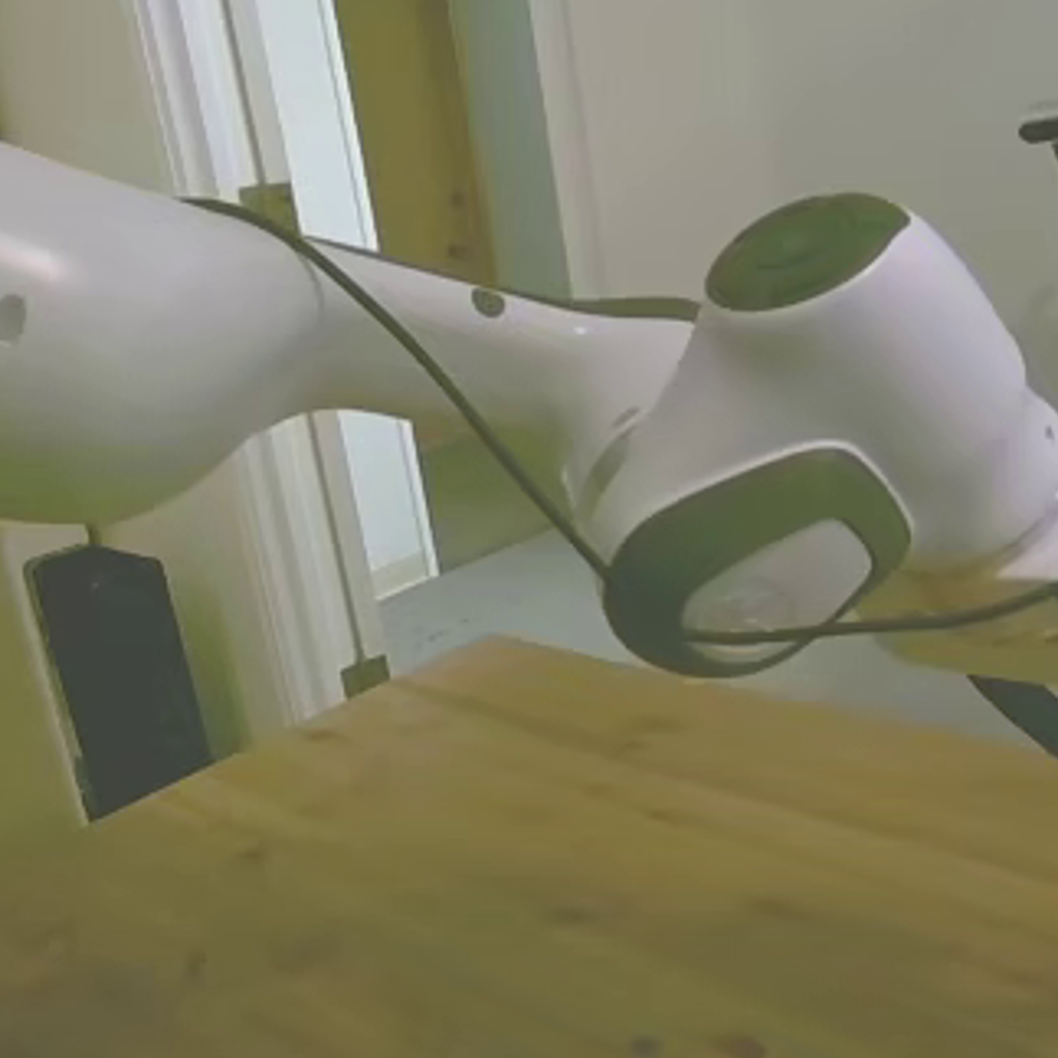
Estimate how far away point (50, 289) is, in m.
0.350
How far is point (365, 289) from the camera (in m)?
0.473
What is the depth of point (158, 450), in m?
0.381
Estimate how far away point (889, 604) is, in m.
0.578
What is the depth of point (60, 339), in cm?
35.0
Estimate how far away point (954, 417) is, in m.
0.432
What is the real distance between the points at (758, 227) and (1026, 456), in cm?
12.5
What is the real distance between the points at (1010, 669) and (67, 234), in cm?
40.9
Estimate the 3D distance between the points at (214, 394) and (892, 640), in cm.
33.8
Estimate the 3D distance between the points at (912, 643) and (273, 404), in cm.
30.8
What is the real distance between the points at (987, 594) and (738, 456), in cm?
11.7
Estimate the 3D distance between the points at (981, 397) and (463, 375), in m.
0.201
